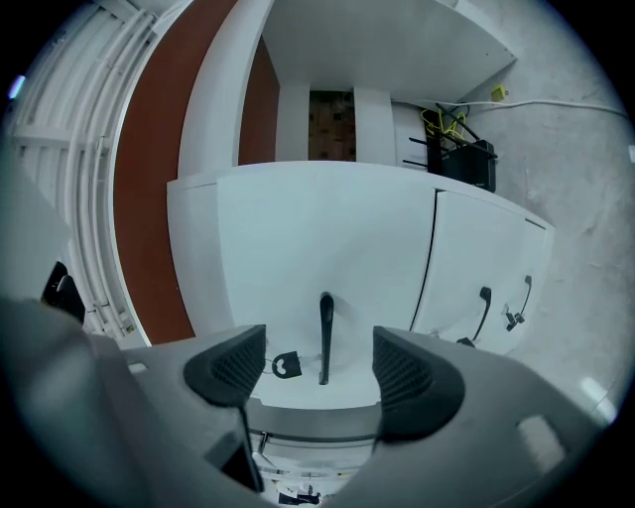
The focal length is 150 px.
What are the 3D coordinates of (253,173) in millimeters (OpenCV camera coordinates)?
(-49, -64, 107)

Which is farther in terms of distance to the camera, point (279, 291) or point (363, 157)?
point (363, 157)

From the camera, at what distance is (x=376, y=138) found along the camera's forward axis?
459 mm

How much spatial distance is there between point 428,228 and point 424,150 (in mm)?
686

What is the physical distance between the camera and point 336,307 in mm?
126

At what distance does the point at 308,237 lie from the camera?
0.375 feet

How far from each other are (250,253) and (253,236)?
0.047 ft

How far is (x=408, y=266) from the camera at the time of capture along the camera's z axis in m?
0.118

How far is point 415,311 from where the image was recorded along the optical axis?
12.5 cm

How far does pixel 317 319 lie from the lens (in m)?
0.128

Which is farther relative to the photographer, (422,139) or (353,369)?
(422,139)

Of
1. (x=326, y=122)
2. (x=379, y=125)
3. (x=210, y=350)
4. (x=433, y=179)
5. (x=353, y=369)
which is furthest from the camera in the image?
(x=326, y=122)

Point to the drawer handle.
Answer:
(324, 337)

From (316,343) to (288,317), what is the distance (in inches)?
1.54

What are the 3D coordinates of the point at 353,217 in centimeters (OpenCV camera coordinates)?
(2.9, -2.8, 11.1)

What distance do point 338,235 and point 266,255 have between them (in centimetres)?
6.0

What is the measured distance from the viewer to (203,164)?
115mm

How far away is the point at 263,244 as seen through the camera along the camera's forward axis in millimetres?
117
